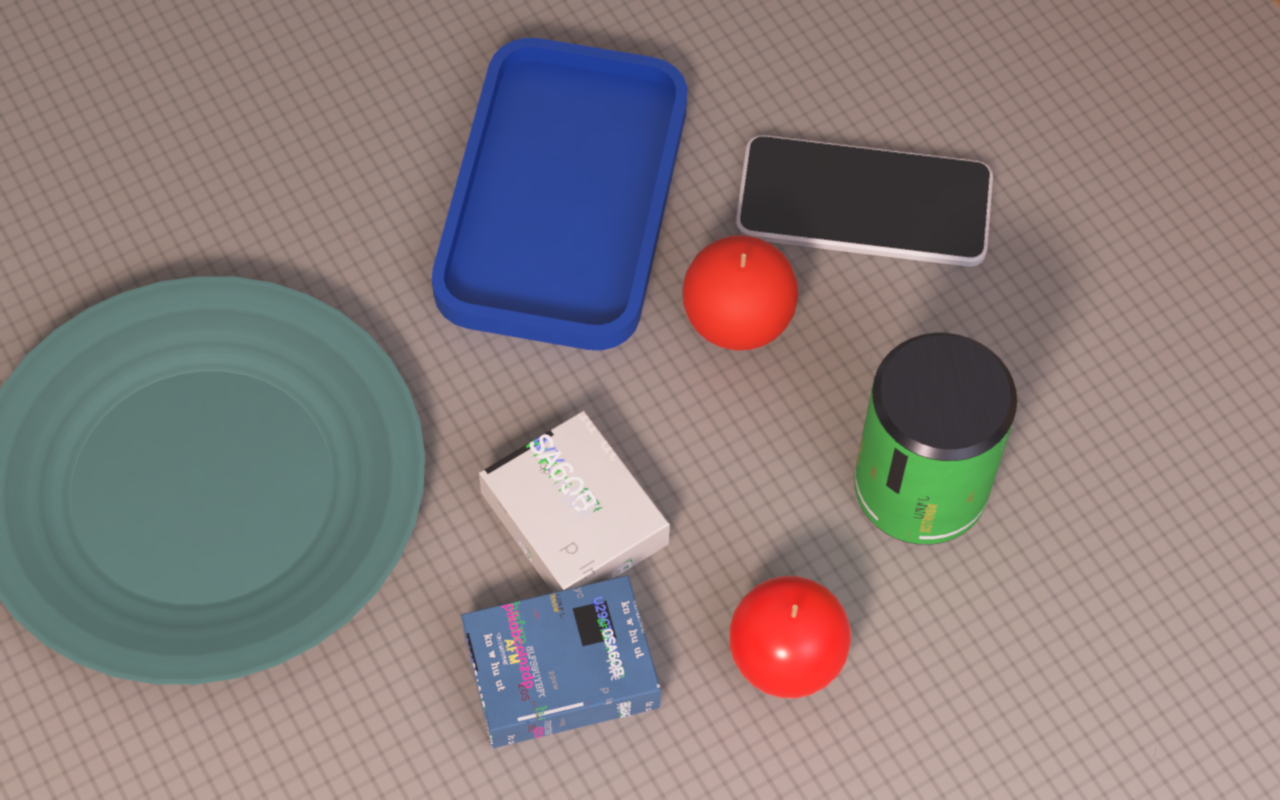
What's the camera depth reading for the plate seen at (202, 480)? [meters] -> 1.30
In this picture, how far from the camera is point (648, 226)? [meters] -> 1.37
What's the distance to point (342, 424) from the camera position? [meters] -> 1.32
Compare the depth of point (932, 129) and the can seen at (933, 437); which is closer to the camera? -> can seen at (933, 437)
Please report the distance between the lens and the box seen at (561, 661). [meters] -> 1.23
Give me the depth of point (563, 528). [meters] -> 1.27
